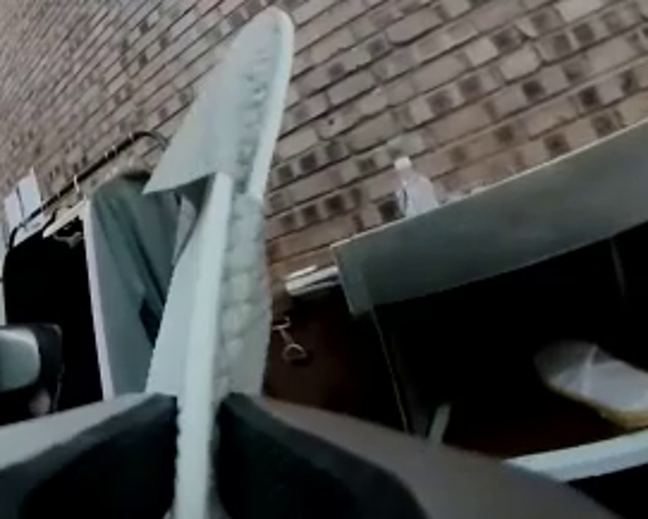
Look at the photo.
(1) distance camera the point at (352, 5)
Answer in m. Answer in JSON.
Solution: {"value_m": 0.801}
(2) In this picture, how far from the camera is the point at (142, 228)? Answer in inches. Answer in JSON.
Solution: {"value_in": 28.7}
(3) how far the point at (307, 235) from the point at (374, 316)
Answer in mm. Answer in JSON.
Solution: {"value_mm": 543}
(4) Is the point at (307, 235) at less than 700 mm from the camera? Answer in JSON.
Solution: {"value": false}
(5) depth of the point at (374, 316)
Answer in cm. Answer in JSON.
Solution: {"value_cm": 41.1}
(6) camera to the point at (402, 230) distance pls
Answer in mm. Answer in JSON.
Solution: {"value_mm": 384}
